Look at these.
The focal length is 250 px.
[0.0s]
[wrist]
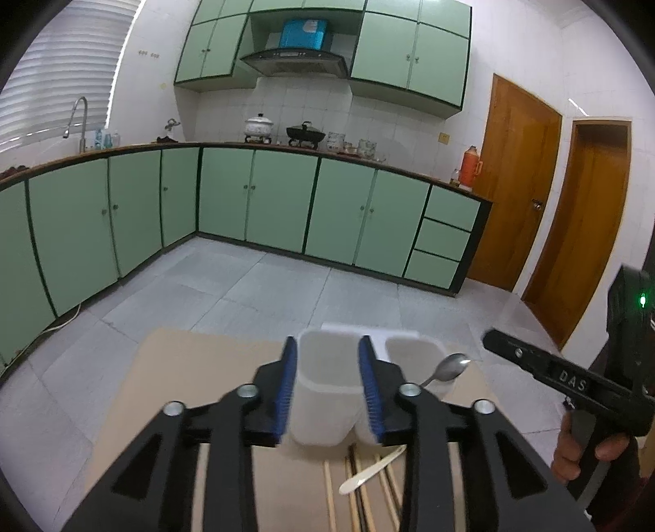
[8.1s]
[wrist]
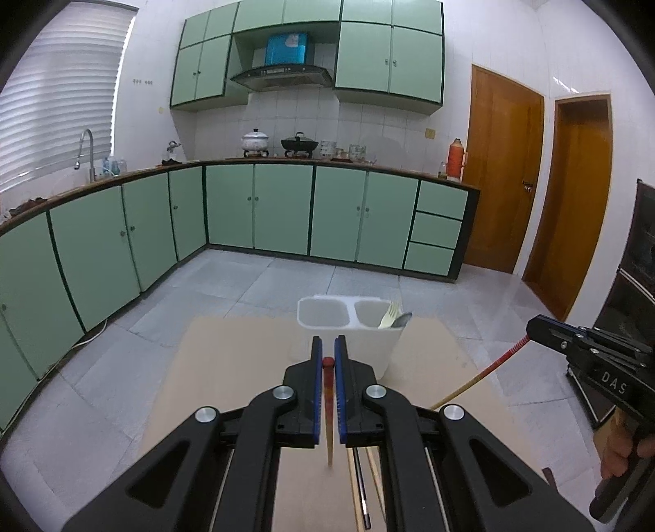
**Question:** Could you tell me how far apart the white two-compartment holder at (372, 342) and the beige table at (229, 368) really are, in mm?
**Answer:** The actual distance between the white two-compartment holder at (372, 342) and the beige table at (229, 368) is close to 240mm.

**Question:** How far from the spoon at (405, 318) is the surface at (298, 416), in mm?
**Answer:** The distance separating the surface at (298, 416) and the spoon at (405, 318) is roughly 297mm.

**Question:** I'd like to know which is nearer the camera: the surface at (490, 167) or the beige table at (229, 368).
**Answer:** Between the surface at (490, 167) and the beige table at (229, 368), the one that comes first in depth is the beige table at (229, 368).

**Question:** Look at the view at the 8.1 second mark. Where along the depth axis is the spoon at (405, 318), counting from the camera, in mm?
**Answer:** The estimated depth of the spoon at (405, 318) from the camera is 344mm.

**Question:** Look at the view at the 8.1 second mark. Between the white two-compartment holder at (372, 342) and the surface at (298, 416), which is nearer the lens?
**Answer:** Of the surface at (298, 416) and the white two-compartment holder at (372, 342), the lower depth value goes to the surface at (298, 416).

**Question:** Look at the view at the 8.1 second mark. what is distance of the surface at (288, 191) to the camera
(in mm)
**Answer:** The z-distance from the camera to the surface at (288, 191) is 1747mm.

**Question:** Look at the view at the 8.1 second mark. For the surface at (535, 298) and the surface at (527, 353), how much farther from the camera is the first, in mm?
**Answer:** The surface at (535, 298) sits deeper in the scene than the surface at (527, 353), by 643mm.

